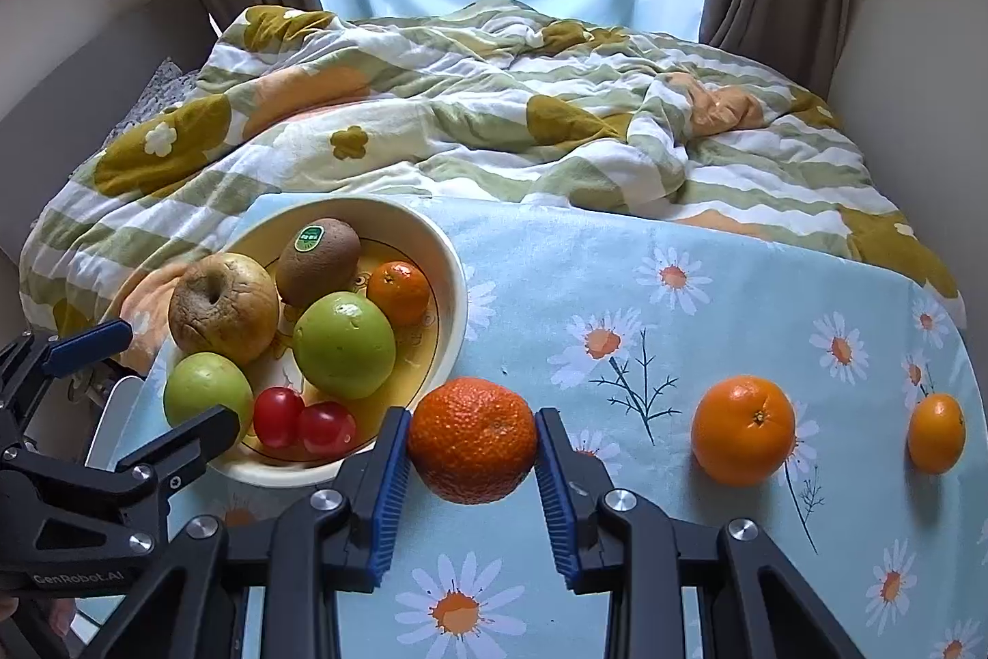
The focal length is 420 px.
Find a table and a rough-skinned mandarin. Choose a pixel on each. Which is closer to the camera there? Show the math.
Table: at (643, 464), depth ≈ 19.9 cm
Rough-skinned mandarin: at (472, 438), depth ≈ 10.3 cm
Comparison: 10.3 < 19.9
Closer to the camera: rough-skinned mandarin
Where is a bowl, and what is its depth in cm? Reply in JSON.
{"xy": [458, 287], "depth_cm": 22.6}
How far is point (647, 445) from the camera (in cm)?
20.4
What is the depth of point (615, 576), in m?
0.065
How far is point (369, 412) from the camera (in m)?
0.222
